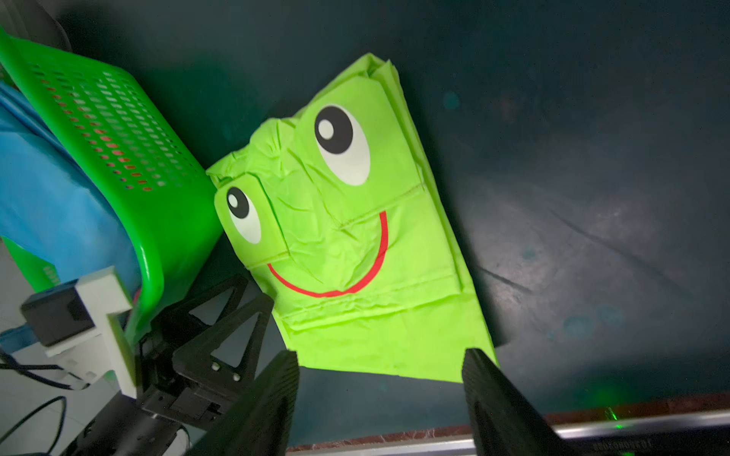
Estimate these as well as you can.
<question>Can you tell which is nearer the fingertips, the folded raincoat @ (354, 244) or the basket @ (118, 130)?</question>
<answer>The folded raincoat.</answer>
